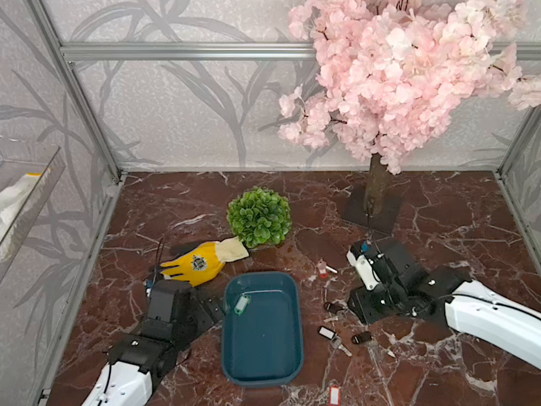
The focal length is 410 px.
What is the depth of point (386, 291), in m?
0.712
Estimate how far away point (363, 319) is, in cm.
74.5
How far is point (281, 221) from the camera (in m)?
0.965
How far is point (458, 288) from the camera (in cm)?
58.4
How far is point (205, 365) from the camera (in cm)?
86.9
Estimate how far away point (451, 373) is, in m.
0.858
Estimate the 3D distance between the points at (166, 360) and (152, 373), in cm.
2.9
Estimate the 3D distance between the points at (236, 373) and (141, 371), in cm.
32.8
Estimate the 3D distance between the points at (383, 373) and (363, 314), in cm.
20.4
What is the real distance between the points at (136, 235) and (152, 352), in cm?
56.1
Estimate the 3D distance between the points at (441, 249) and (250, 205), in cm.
50.6
